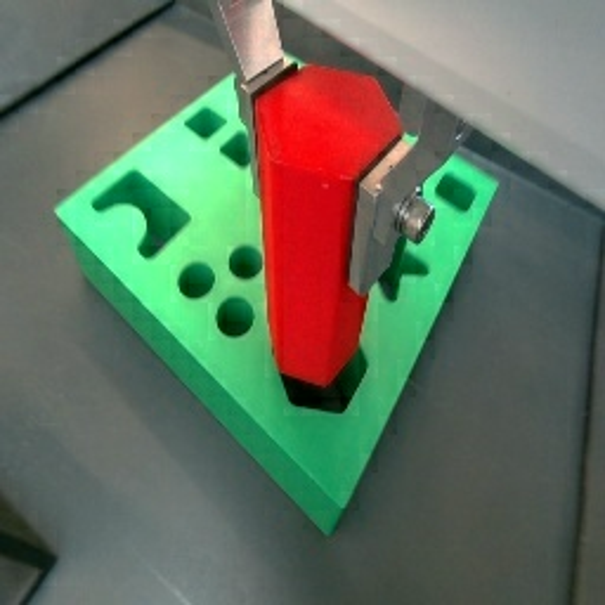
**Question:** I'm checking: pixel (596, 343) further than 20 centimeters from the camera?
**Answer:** Yep

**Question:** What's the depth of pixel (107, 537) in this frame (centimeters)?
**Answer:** About 19.9 centimeters

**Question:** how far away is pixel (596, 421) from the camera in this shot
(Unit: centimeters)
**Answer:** About 24.0 centimeters

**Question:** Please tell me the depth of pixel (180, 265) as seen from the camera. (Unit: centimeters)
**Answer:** About 22.5 centimeters

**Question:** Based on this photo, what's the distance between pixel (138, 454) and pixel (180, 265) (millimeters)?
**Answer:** About 89 millimeters

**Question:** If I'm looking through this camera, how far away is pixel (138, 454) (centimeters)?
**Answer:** About 22.0 centimeters

